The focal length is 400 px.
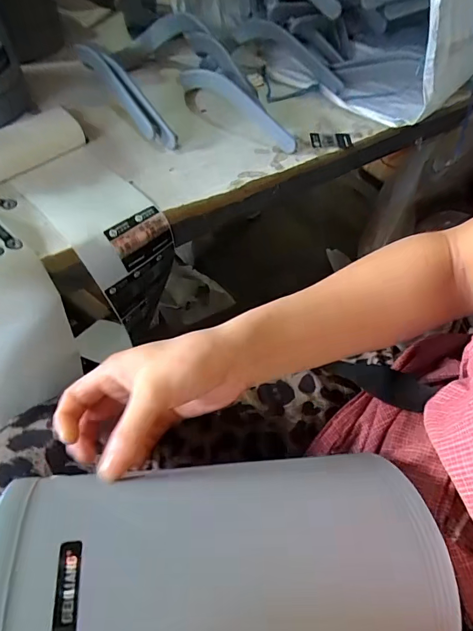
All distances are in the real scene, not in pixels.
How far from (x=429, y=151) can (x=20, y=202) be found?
593mm

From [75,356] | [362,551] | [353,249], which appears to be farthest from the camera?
[353,249]

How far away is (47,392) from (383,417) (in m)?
0.33

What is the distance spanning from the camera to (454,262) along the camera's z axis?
32.7cm

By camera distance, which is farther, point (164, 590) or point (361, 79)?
point (361, 79)

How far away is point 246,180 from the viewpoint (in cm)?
48.7

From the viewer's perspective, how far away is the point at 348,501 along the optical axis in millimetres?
275

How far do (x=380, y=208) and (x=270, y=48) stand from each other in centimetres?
29.8

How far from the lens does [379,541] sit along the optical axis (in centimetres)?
25.8

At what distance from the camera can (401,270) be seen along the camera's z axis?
1.080ft

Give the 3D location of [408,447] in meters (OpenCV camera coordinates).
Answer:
(0.141, 0.109, 0.333)

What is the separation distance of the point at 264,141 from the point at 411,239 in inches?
10.12

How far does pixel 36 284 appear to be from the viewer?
395 millimetres

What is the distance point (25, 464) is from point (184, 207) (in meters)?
0.29

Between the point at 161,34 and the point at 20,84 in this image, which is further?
the point at 161,34

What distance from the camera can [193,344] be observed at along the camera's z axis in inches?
11.07

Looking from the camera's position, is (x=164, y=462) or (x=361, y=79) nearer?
(x=164, y=462)

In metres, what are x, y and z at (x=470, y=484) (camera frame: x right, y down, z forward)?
(0.135, 0.097, 0.233)

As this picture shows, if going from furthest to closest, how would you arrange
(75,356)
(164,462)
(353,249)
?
(353,249), (75,356), (164,462)

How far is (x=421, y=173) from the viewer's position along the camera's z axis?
0.65 m

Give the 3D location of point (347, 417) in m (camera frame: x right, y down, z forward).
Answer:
(0.106, 0.098, 0.387)

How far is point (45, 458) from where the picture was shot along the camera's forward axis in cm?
32.2

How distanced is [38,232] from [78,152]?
12.5cm
